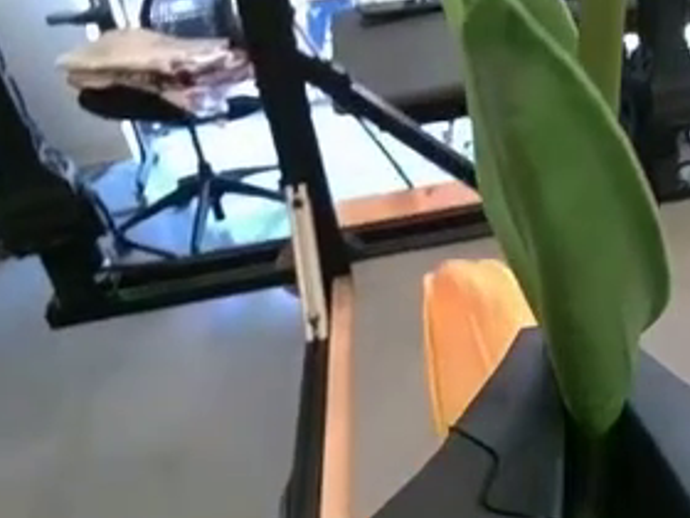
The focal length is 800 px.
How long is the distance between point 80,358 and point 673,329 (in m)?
2.193

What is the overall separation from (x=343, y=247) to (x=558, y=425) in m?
0.777

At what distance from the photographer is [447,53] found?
1297 mm

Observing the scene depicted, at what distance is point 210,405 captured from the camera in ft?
7.231

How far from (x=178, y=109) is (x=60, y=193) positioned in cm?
193.8

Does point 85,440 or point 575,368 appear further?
point 85,440

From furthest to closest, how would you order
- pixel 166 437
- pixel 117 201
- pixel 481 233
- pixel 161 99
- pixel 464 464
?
pixel 117 201, pixel 161 99, pixel 166 437, pixel 481 233, pixel 464 464

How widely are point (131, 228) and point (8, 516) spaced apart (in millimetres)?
1437

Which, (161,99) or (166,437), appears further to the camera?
(161,99)

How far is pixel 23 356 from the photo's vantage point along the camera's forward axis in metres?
2.669

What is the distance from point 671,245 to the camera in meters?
0.754

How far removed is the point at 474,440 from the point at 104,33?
10.760 ft

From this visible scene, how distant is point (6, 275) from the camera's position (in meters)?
3.245

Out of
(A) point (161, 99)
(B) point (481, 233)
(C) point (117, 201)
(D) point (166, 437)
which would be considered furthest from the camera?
(C) point (117, 201)

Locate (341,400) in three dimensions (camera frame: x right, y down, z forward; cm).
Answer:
(0.0, 11.6, 68.0)

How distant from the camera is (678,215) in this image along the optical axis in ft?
2.631

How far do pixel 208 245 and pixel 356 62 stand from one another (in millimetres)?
1589

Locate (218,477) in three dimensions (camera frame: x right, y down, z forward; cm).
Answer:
(-27.7, 49.9, 195.9)

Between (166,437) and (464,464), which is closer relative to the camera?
(464,464)

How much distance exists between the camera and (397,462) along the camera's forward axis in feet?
1.966

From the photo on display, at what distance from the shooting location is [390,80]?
1.221 m

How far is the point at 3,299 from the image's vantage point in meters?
3.055

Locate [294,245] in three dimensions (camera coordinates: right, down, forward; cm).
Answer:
(-4.4, -1.4, 80.3)
